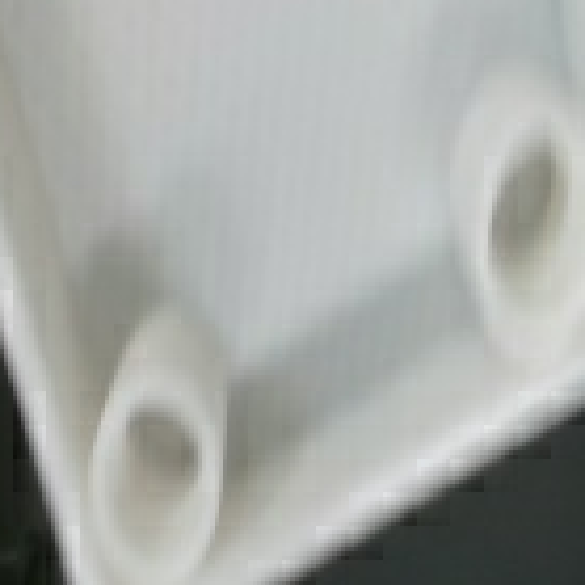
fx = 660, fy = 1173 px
How far back from the lens is point <532, 355> (centimeters)? Roughly is fine.

About 17 centimetres.

How far back from the lens is point <35, 191> (centimeters)? Roughly is fine.

Maybe 18 centimetres.

Estimate how far from the lens point <469, 258> is. (Unit: centimeters) Roughly is fine.

17 centimetres or so.

Please report the distance between the lens and point <570, 220>. (Unit: centimeters) Roughly is fine.

17 centimetres or so.

